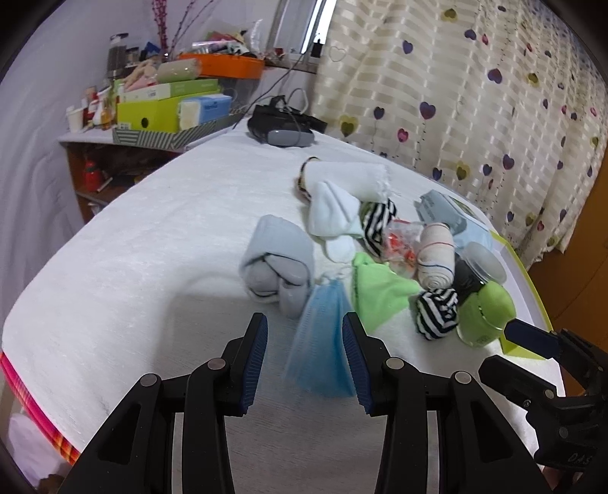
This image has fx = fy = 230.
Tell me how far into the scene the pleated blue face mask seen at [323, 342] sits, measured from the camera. Around 5.3 in.
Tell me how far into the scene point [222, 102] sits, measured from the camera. Around 17.7 in.
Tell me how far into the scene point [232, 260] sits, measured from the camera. Around 8.1 in.
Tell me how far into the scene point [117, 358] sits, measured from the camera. Around 4.5 in.
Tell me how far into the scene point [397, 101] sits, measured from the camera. Around 23.3 in.
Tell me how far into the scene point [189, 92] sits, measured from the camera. Around 15.7 in.
